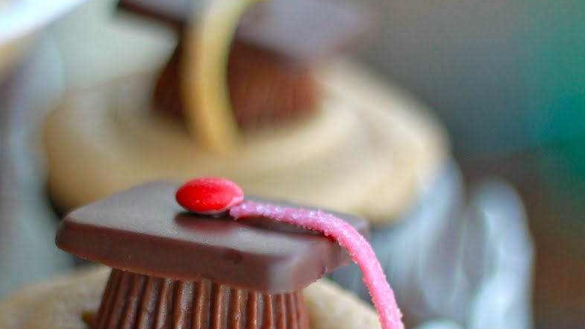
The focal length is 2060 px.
[INFO] estimated depth of the blurred graduation cap topper at pixel (244, 42): 36 cm.
[INFO] viewer distance to the chocolate square graduation cap at pixel (198, 283): 29 cm.
[INFO] the blurred cupcake in background at pixel (262, 114) distance to camera: 37 cm.
[INFO] the surface at (207, 192) camera depth: 28 cm.
[INFO] closer to camera (the surface at (120, 317) vs the surface at (445, 306)): The surface at (120, 317).
[INFO] range to the surface at (257, 325): 29 cm.
